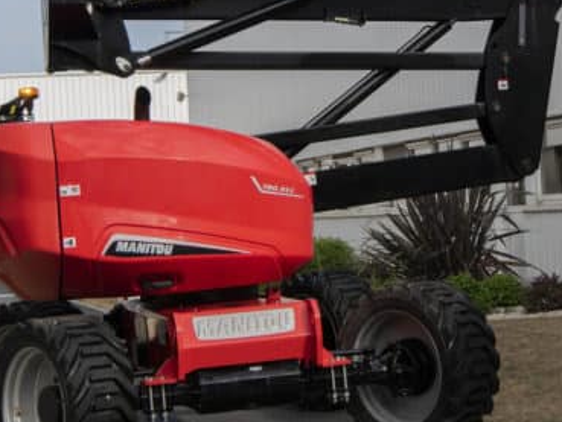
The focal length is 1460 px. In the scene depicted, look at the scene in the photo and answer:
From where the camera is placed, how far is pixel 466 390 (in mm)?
8531

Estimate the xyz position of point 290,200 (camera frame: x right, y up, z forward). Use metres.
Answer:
(0.06, 0.07, 8.82)

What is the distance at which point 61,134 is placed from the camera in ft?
27.5

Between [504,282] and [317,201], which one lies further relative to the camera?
[504,282]

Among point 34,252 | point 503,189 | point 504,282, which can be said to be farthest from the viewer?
point 503,189

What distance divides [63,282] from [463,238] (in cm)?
1175

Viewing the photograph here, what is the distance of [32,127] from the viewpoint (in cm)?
845

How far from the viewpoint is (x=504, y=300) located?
60.7 ft

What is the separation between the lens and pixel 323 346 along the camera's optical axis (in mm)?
9177

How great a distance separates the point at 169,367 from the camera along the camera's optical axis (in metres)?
8.51

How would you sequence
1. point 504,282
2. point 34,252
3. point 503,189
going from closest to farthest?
point 34,252, point 504,282, point 503,189

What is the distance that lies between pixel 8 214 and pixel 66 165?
0.48 m

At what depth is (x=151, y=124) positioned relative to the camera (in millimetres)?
8643

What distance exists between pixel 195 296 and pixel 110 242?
83 cm

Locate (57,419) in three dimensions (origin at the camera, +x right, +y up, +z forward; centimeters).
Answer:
(-126, -117, 854)

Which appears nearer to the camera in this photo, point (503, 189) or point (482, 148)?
point (482, 148)

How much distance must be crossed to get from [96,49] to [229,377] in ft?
6.69

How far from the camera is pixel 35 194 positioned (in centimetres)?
835

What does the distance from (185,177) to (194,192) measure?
10 centimetres

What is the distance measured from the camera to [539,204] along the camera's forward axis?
878 inches

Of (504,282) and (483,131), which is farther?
(504,282)

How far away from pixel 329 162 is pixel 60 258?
81.0 feet

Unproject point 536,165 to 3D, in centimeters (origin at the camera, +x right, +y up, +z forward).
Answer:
(160, 28, 907)
